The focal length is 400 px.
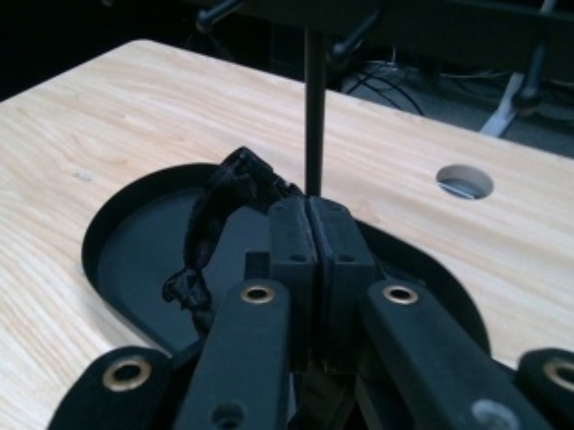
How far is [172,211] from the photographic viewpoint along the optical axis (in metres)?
0.35

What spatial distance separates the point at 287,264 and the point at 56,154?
0.44 metres

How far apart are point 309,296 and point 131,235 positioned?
0.29 m

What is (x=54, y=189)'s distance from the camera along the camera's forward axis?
38.6 centimetres

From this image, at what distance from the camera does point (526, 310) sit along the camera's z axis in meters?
0.28

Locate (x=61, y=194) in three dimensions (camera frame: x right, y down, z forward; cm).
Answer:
(-21.8, -2.0, 38.0)

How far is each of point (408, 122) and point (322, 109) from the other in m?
0.24

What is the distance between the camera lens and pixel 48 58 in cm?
96.0

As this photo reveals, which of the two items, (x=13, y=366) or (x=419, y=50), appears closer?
(x=419, y=50)

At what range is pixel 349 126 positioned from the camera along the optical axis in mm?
441

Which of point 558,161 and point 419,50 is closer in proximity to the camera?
point 419,50

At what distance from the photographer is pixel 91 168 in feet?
1.33

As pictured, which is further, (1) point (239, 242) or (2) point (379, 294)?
(1) point (239, 242)

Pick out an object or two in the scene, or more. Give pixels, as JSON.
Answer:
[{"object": "crumpled black strip", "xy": [218, 218]}]

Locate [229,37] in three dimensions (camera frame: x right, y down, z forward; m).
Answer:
(-0.231, -0.713, 1.609)

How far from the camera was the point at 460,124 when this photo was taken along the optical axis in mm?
1519

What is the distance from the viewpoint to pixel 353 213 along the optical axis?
1.144 feet

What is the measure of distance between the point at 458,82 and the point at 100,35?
1.41 meters
